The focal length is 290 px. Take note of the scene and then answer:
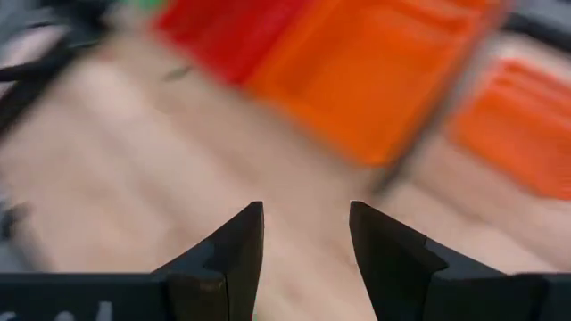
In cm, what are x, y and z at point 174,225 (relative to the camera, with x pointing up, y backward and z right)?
(-9.5, -43.7, -16.3)

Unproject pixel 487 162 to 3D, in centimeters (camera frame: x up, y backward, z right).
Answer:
(0.0, -36.4, 26.1)

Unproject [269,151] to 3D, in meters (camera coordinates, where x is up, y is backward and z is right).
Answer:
(0.017, -0.437, -0.018)

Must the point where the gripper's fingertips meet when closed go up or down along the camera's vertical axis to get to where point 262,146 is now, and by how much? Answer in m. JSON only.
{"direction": "up", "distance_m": 0.043}

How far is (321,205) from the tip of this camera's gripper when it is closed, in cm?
29.3

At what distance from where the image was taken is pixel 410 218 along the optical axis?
366 millimetres

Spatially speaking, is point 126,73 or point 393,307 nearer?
point 393,307

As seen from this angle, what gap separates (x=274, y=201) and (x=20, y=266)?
1.463 feet

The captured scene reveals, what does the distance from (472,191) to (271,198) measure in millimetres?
259

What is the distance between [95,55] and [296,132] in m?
0.467

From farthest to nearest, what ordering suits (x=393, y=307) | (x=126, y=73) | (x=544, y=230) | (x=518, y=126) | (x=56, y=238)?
(x=126, y=73) → (x=56, y=238) → (x=518, y=126) → (x=544, y=230) → (x=393, y=307)

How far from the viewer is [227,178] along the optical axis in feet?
1.445

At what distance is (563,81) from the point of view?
1.224 ft

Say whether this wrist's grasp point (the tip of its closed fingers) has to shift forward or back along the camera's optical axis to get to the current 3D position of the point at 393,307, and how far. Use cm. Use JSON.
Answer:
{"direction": "back", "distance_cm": 3.4}

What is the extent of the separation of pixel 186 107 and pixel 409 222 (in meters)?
0.391

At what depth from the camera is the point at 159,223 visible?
0.444 meters

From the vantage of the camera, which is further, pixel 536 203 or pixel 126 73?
pixel 126 73

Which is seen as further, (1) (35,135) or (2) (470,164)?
(1) (35,135)

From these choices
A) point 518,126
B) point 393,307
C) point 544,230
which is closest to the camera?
point 393,307

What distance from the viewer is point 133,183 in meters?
0.476

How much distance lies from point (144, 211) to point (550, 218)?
1.780 ft

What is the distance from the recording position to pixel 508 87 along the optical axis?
0.381m

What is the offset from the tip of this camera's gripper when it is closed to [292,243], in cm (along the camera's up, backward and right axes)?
(-9.1, -28.1, 0.3)

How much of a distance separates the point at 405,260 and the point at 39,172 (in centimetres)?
66.6

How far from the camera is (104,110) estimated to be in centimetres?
53.9

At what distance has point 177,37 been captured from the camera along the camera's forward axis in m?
0.287

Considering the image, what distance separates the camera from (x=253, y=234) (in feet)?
0.261
